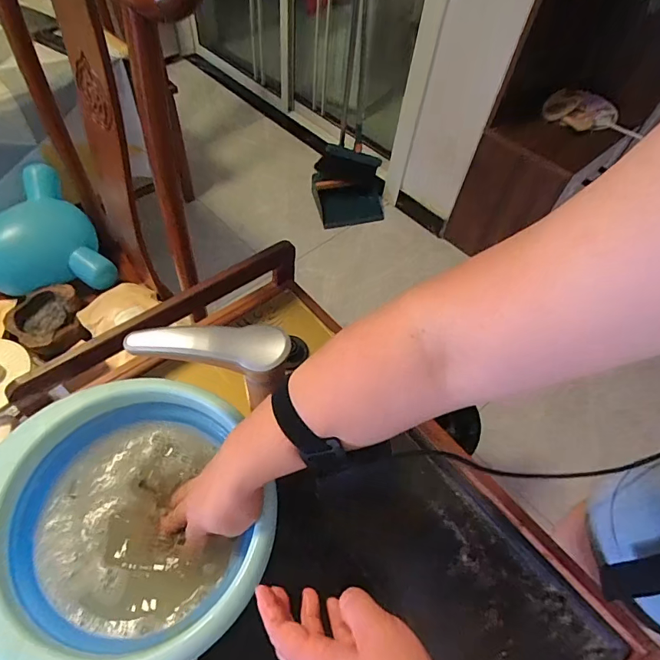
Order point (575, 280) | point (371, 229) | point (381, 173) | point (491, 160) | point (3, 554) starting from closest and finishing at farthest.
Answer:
point (575, 280) → point (3, 554) → point (491, 160) → point (371, 229) → point (381, 173)

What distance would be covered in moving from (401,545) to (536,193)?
4.061 ft

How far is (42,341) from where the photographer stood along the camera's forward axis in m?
0.759

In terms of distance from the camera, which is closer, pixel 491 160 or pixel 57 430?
pixel 57 430

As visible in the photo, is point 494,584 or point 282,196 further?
point 282,196

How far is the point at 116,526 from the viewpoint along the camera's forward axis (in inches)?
16.64

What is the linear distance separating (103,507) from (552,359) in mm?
435

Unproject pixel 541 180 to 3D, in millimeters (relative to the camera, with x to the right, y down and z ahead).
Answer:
(620, -437, 1365)

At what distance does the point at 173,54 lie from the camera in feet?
7.840

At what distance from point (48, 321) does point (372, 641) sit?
2.658 feet

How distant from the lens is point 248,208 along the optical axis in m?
1.699

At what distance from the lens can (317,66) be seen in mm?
2112

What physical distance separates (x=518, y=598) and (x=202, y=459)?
0.388 m

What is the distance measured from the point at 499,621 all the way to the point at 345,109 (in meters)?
2.396

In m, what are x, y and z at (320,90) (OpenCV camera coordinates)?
(-0.059, -1.192, 2.257)

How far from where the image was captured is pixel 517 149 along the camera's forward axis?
1.382 m

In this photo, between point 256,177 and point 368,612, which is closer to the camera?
point 368,612

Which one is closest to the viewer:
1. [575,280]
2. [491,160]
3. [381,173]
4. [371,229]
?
[575,280]

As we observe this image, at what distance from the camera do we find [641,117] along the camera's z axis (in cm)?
165.7

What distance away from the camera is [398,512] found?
1.752 ft

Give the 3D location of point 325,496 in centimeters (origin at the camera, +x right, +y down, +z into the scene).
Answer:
(-0.7, 21.0, 53.6)

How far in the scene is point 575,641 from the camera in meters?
0.464

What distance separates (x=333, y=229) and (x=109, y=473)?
1424 mm
